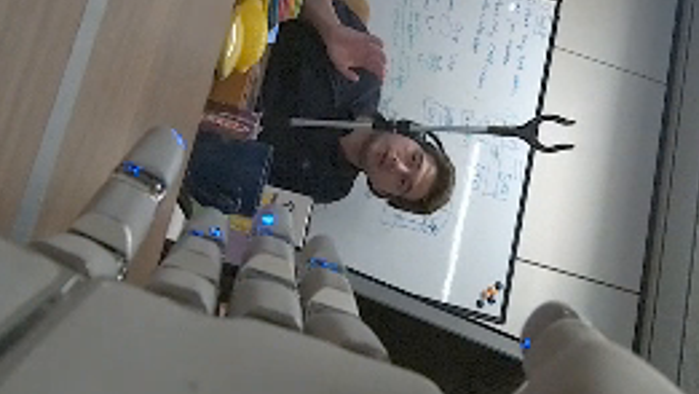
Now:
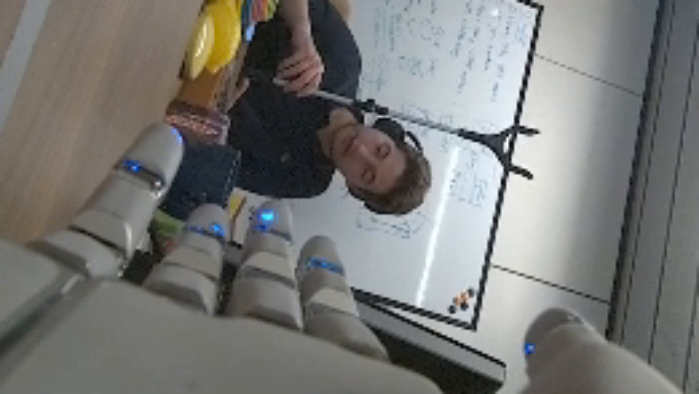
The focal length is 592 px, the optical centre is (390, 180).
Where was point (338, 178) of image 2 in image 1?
[361, 176]
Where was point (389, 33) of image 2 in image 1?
[408, 31]
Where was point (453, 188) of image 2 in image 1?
[477, 183]
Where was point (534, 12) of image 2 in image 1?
[553, 3]
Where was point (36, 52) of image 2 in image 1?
[98, 39]
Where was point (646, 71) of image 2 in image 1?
[669, 58]
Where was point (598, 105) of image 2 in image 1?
[621, 95]
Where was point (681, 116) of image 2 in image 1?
out of view
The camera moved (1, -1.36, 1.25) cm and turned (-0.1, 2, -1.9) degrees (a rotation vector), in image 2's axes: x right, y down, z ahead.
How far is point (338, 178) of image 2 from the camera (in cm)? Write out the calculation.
In image 1: (361, 176)
Lens distortion: small
With the camera's turn undone = (361, 176) rotated by (0.1, -2, 1.9) degrees = (340, 174)
Parallax in y = 174 - 178 = -4 px, too small to triangulate
Depth ~ 205.1 cm
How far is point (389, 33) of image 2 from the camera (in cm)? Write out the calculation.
In image 1: (408, 31)
Lens distortion: small, but non-square pixels can throw off triangulation
Depth ~ 217.4 cm
